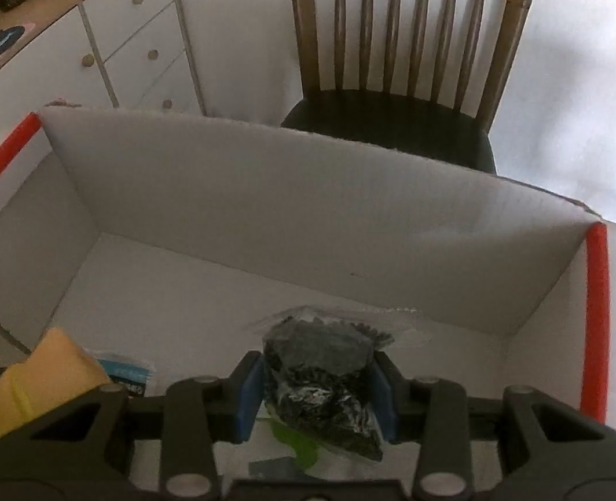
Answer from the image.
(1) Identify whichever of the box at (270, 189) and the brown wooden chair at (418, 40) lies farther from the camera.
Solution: the brown wooden chair
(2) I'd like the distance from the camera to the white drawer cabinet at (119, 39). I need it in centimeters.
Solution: approximately 69.3 centimeters
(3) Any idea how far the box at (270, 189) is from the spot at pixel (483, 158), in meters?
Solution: approximately 0.699 meters
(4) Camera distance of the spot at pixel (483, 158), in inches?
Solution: approximately 30.4 inches
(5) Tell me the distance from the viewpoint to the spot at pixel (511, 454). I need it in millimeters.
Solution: approximately 71 millimeters
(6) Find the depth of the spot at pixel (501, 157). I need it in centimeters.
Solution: approximately 100.0 centimeters
